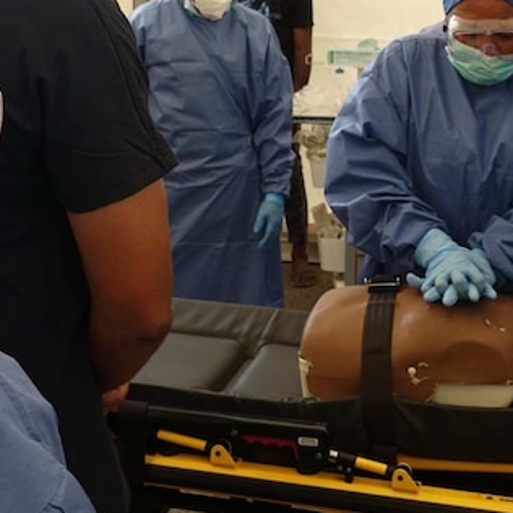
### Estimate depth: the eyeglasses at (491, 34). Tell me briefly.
The camera depth at the eyeglasses at (491, 34) is 2.95 meters.

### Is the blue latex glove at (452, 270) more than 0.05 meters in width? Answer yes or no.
yes

